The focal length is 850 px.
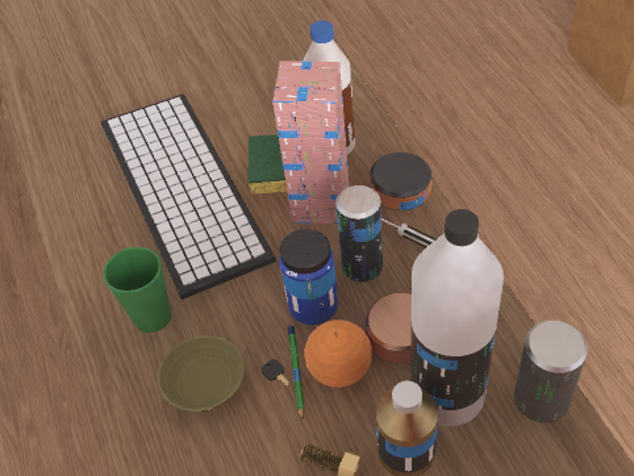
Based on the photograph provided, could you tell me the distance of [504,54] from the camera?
239.5 cm

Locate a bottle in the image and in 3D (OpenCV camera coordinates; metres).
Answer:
(407, 430), at (0.090, 0.194, 0.845)

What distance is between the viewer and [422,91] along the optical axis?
232.2cm

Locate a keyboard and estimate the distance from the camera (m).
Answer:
(186, 196), 1.188 m

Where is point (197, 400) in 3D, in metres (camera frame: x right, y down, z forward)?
(-0.138, 0.189, 1.000)

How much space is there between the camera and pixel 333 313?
3.459 ft

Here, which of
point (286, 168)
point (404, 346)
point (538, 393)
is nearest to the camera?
point (538, 393)

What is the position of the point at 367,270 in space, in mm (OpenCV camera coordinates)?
(64, 41, 1068)

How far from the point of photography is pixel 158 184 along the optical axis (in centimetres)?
120.6

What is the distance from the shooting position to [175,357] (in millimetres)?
1022

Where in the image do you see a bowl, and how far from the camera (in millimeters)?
(200,374), 1022 millimeters

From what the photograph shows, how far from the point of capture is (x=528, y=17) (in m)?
2.493

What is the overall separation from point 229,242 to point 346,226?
0.639 feet

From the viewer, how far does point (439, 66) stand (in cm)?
238.2

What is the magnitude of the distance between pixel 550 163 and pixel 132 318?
1.373 metres

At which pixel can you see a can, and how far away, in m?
(391,326), 1.004 m

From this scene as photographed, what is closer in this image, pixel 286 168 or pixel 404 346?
pixel 404 346

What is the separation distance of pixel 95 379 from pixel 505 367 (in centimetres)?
49.0

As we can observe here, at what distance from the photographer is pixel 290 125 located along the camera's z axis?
40.29 inches

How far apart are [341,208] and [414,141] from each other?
1.246 m
